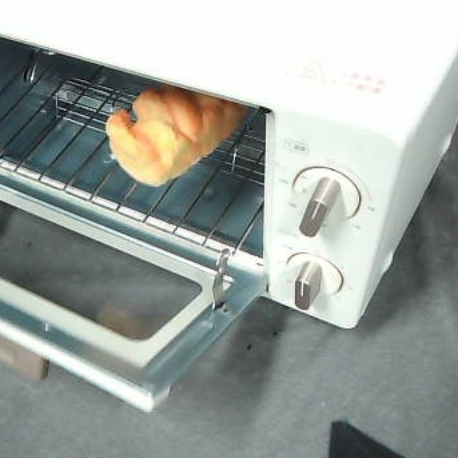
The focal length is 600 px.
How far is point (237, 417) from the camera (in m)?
0.422
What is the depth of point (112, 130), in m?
0.389
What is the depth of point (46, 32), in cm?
35.4
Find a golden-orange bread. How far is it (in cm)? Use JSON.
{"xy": [179, 126], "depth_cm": 37.3}
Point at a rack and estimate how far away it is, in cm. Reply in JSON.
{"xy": [43, 123], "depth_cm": 57.6}
